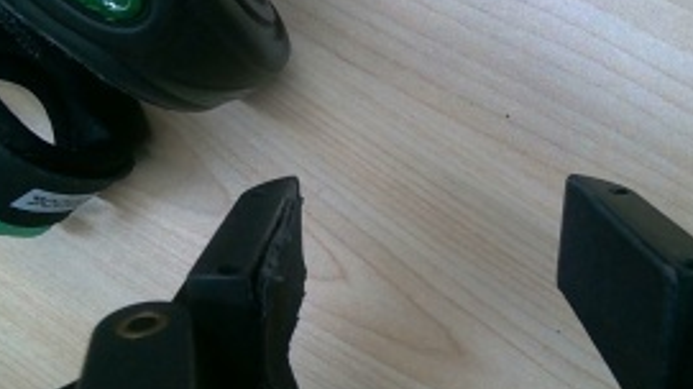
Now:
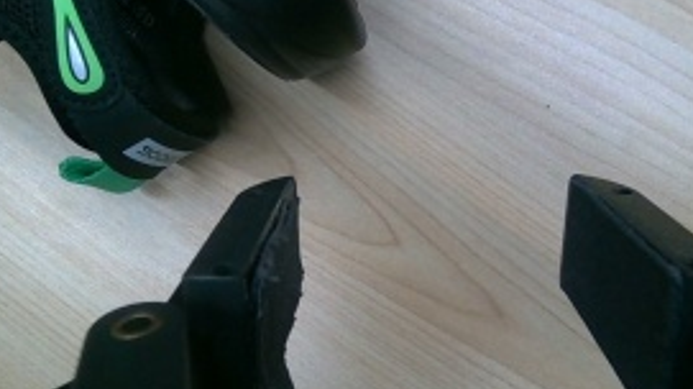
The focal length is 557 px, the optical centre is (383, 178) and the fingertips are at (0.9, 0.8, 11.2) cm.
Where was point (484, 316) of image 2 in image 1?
[443, 353]
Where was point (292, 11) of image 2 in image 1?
[173, 46]
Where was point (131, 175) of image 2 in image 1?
[30, 224]
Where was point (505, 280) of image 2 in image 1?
[464, 313]
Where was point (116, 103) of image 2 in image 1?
out of view
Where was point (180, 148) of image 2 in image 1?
[79, 192]
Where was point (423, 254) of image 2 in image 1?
[373, 288]
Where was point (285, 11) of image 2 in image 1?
[163, 46]
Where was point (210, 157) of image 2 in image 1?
[133, 188]
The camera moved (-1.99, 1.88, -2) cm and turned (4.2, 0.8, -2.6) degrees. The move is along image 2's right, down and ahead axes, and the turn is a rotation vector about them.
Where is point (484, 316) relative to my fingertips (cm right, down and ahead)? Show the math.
Match in image 1: (443, 353)
Lens distortion: small
Corrected for the turn = (443, 353) rotated by (-4.2, -0.8, 2.6) degrees = (427, 401)
Shift in y = 401 − 316 = 85 px
Pixels from centre = 401 − 178 = 223 px
Depth = (focal length × move down − pixels from centre × move ahead) / shift = (557 × 1.88 − 223 × (-2)) / 85 = (1047.16 − (-446)) / 85 = 1493.16 / 85 = 17.6 cm
Right of the camera = (x − centre x) × depth / focal length = (484 − 383) × 17.6 / 557 = 3.2 cm
Down from the camera = (y − centre y) × depth / focal length = (316 − 178) × 17.6 / 557 = 4.4 cm
Offset = (right, down, depth) − fingertips = (3.2, 4.4, 17.6) − (0.9, 0.8, 11.2) = (2.3, 3.6, 6.4) cm
Between the fingers? no
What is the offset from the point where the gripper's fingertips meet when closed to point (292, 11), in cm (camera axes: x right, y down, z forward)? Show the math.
Match in image 1: (173, 46)
Lens distortion: small
Corrected for the turn = (173, 46) rotated by (-4.2, -0.8, 2.6) degrees = (173, 78)
Shift in x = 173 − 292 = -119 px
Pixels from centre = 173 − 383 = -210 px
Depth = (focal length × move right − pixels from centre × move ahead) / shift = (557 × (-1.99) − (-210) × (-2)) / (-119) = (-1108.43 − 420) / (-119) = -1528.43 / (-119) = 12.8 cm
Right of the camera = (x − centre x) × depth / focal length = (292 − 383) × 12.8 / 557 = -2.1 cm
Down from the camera = (y − centre y) × depth / focal length = (11 − 178) × 12.8 / 557 = -3.8 cm
Offset = (right, down, depth) − fingertips = (-2.1, -3.8, 12.8) − (0.9, 0.8, 11.2) = (-3.0, -4.6, 1.6) cm
Between the fingers? no
